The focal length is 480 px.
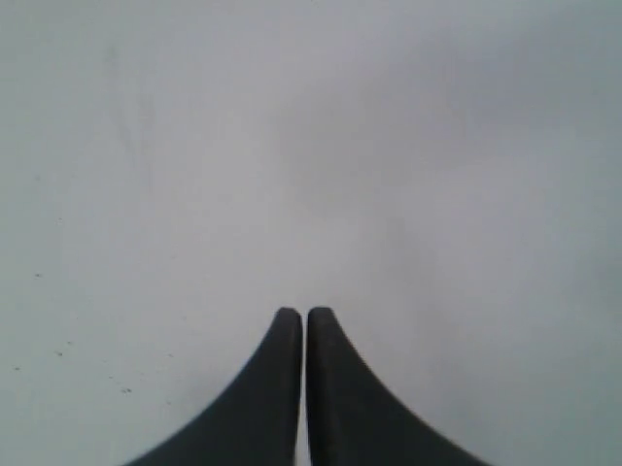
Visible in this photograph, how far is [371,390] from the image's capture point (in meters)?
0.079

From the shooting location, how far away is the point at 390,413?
0.238 feet

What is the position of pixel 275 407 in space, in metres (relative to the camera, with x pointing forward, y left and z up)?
(0.073, 0.005, -0.029)

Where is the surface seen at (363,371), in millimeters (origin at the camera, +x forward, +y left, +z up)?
(86, -10, -28)

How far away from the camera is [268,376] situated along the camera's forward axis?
8.3 centimetres

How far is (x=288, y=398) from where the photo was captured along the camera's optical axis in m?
0.077

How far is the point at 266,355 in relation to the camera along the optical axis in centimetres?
9.0

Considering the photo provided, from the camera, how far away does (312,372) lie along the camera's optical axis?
9.2 centimetres

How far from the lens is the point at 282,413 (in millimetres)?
72

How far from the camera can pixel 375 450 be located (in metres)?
0.061

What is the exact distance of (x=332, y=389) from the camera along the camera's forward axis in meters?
0.079
